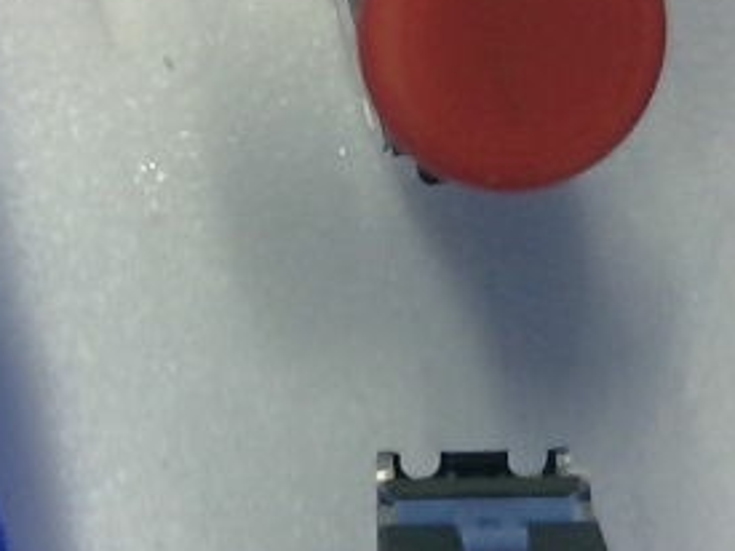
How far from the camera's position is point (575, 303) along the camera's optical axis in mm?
236

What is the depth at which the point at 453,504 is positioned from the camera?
172mm

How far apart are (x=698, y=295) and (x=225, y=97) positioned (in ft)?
0.318

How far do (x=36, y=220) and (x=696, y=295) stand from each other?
125 mm

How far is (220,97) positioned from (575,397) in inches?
3.49

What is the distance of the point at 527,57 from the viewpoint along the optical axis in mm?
149

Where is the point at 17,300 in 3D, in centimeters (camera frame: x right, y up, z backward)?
(-6.5, -0.5, -23.2)

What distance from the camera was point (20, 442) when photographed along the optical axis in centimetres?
23.8

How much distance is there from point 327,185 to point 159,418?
0.180 feet

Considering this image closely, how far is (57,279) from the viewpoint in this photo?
0.232 metres

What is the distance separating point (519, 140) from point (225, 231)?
0.092 m

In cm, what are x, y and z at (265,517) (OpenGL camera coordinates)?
(-2.0, -4.7, -24.3)

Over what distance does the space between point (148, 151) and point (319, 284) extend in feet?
0.131

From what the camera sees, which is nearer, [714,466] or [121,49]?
[121,49]

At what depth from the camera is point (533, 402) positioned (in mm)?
240

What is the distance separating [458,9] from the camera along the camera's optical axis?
0.482 feet

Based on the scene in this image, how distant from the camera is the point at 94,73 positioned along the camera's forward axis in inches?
8.85

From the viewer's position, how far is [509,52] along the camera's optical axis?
0.149 meters

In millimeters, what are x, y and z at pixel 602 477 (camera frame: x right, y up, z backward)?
(46, -40, -244)
